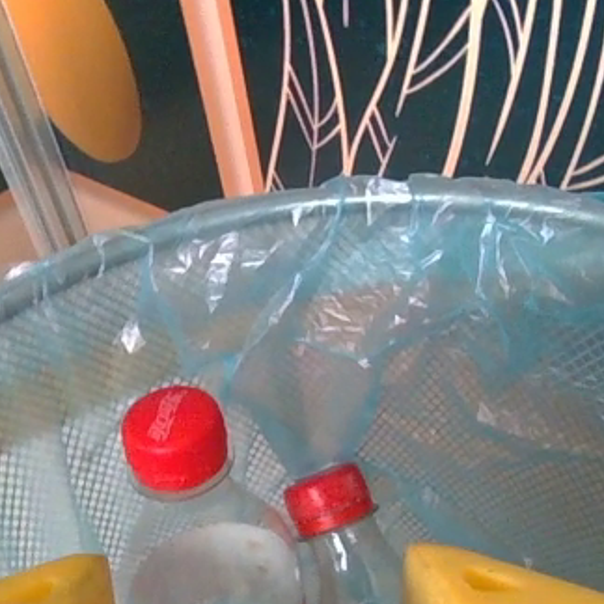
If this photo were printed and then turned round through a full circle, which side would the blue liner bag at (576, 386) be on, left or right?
right
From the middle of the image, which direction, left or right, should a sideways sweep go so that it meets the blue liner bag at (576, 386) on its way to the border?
right
